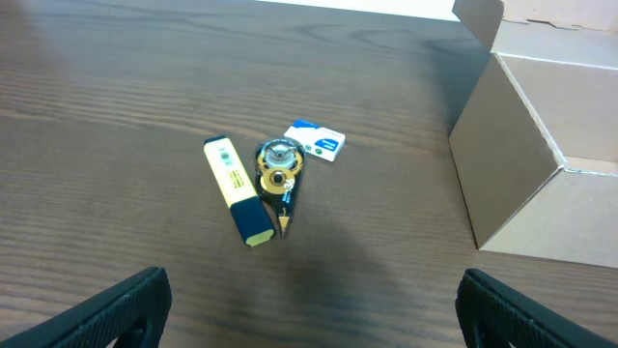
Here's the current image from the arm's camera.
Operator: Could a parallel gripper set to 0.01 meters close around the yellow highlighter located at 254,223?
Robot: no
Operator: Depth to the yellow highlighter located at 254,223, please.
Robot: 0.235 meters
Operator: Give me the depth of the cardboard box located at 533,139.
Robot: 0.202 meters
